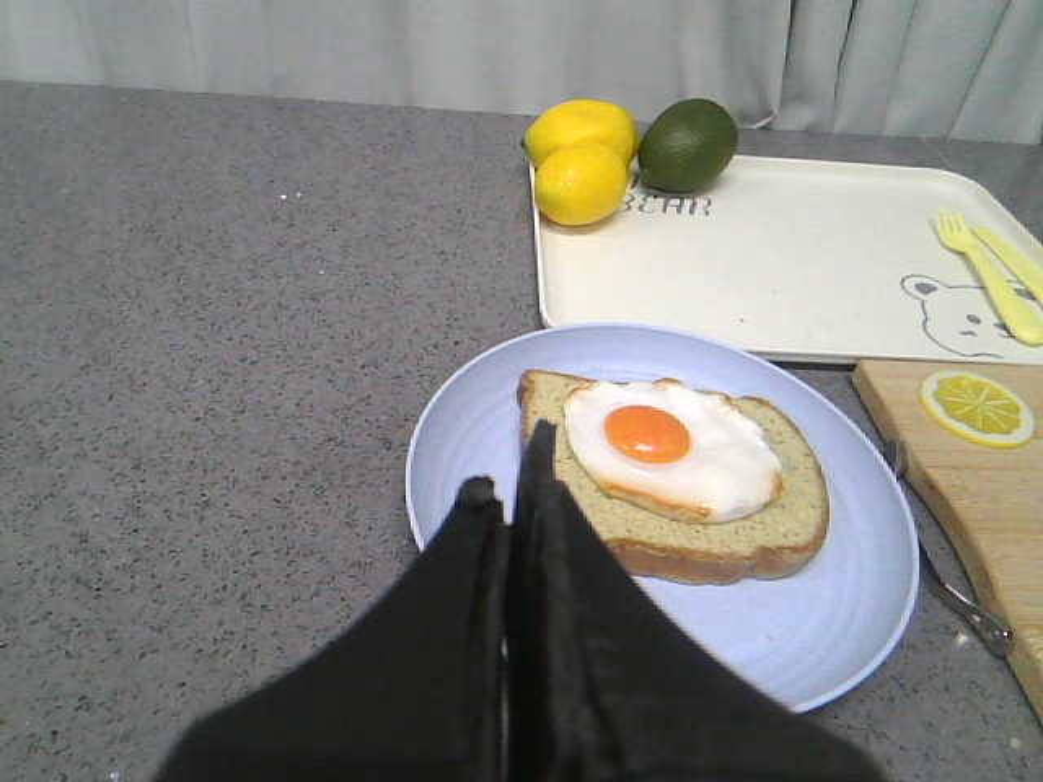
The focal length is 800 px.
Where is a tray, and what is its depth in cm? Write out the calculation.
Pixel: (812, 261)
Edges: (537, 243), (970, 271)
Apparent size = sqrt((970 - 537)**2 + (271 - 243)**2) = 434 px
Physical size ~ 30.9 cm
Distance = focal length * physical size / apparent size = 800 * 30.9 / 434 = 57.0 cm
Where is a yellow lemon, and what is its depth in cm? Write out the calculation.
Pixel: (580, 183)
Edges: (535, 184), (626, 184)
Apparent size = 626 - 535 = 91 px
Physical size ~ 6.5 cm
Distance = focal length * physical size / apparent size = 800 * 6.5 / 91 = 57.1 cm
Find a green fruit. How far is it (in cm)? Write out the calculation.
Pixel: (690, 142)
Edges: (648, 185), (725, 109)
Apparent size = sqrt((725 - 648)**2 + (185 - 109)**2) = 108 px
Physical size ~ 7.9 cm
Distance = focal length * physical size / apparent size = 800 * 7.9 / 108 = 58.5 cm
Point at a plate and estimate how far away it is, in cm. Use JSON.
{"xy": [805, 634], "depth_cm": 33.4}
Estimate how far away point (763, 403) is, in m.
0.41
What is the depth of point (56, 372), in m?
0.42
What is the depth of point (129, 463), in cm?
38.0
